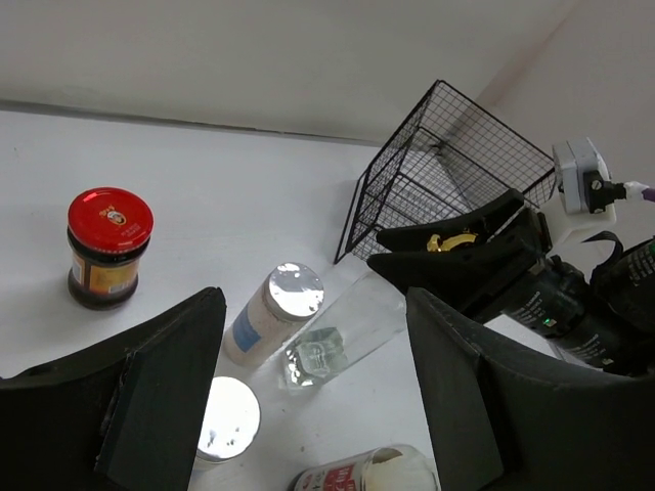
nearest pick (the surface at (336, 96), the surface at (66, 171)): the surface at (66, 171)
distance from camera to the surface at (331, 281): 594 mm
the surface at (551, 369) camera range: 71 mm
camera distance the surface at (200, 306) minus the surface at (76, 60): -378 mm
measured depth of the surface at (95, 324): 409 mm
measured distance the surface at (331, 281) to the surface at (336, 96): 358 mm
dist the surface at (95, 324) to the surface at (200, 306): 356 mm
